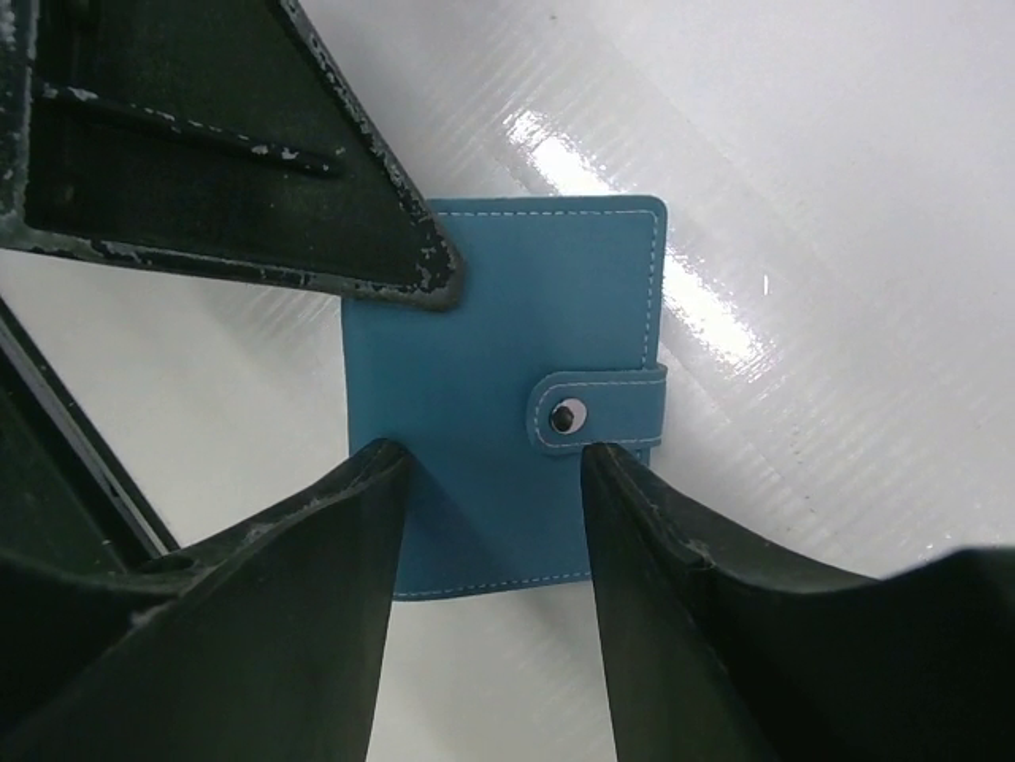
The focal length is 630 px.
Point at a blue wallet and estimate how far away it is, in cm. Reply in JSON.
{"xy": [495, 388], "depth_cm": 14.8}
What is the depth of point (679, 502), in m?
0.101
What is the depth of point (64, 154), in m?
0.098
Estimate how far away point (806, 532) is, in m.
0.173
